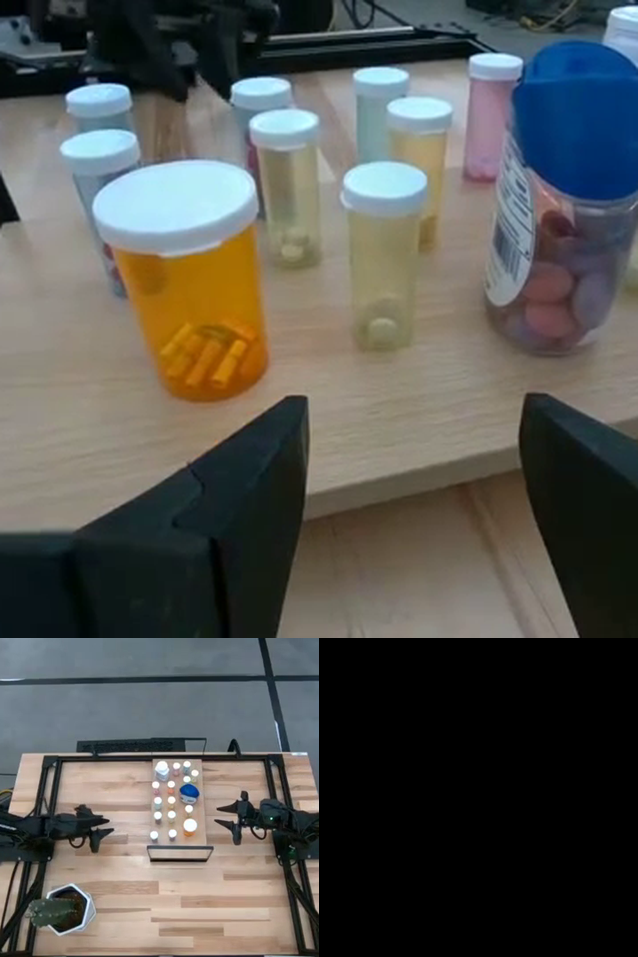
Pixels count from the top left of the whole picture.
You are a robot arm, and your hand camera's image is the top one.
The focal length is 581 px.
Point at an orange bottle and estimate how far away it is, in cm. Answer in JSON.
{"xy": [189, 279], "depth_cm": 16.3}
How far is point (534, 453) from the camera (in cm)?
9.7
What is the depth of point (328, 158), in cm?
45.9
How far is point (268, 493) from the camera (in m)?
0.077
